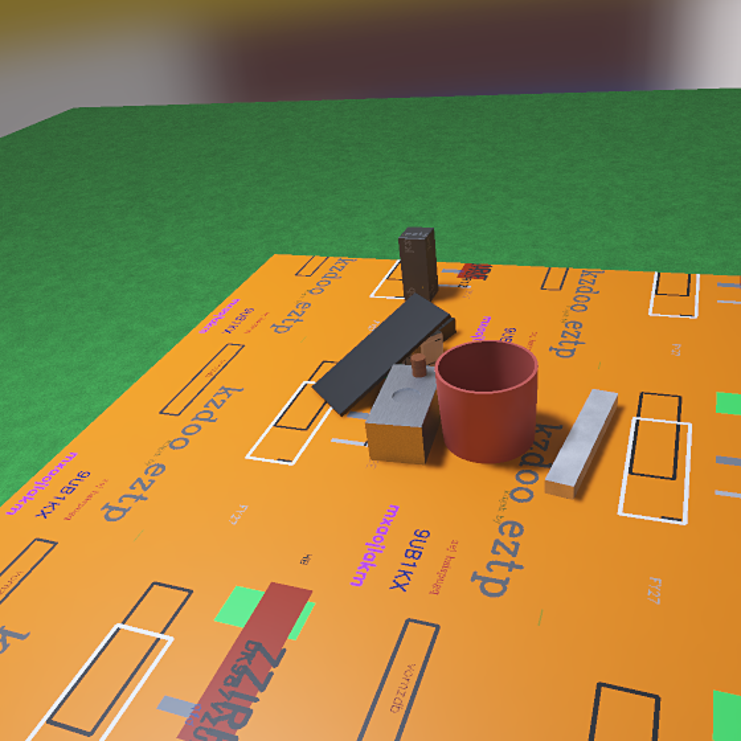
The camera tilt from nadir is 59°.
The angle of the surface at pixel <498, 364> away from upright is 2°.
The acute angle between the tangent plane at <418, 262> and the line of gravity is 0°.
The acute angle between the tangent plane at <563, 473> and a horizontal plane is 0°.
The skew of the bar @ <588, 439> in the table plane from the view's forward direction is 33°.
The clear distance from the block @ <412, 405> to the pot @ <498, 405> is 0.2in.
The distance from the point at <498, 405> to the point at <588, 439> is 4.2in.
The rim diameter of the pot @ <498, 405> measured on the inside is 3.8in.
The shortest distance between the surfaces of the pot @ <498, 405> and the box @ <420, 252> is 10.8in.
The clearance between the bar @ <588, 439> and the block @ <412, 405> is 5.0in.
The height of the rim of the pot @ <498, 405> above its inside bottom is 3.2in.
